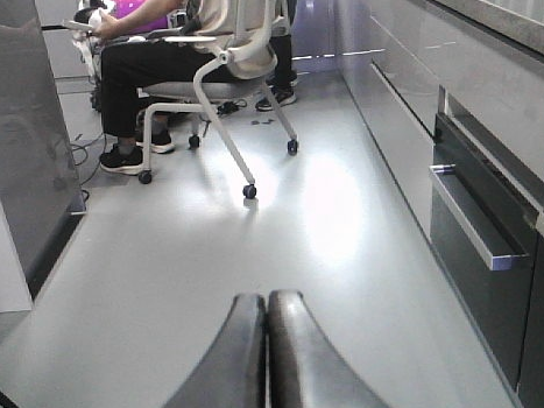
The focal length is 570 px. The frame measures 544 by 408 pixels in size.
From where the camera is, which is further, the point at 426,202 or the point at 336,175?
the point at 336,175

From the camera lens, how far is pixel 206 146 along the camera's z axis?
111.18 inches

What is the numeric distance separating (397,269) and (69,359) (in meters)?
0.97

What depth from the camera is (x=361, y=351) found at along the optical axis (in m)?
1.47

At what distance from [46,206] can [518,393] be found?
1.51 m

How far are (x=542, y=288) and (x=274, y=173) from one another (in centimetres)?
159.2

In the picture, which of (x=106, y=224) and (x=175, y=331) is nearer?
(x=175, y=331)

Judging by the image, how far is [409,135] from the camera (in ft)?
6.13

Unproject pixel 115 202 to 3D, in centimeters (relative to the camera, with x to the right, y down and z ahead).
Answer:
(-63.8, -0.7, 235.1)

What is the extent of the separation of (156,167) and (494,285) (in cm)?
176.6

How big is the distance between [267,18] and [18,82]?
2.974 ft

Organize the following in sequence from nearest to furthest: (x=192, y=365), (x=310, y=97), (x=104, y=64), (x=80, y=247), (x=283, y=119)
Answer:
(x=192, y=365) < (x=80, y=247) < (x=104, y=64) < (x=283, y=119) < (x=310, y=97)

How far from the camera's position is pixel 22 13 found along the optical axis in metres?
1.82

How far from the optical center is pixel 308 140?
279.0 centimetres

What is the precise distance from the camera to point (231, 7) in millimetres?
2104

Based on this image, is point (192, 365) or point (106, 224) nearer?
point (192, 365)

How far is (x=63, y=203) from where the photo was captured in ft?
6.87

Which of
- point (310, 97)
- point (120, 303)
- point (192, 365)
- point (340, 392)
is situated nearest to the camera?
point (340, 392)

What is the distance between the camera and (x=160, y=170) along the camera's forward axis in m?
2.60

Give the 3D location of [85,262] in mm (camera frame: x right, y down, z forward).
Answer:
(-631, 199, 1954)

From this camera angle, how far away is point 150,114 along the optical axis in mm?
2370

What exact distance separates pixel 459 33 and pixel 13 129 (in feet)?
4.16

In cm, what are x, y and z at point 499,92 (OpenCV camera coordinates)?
(41.0, -20.1, 104.8)
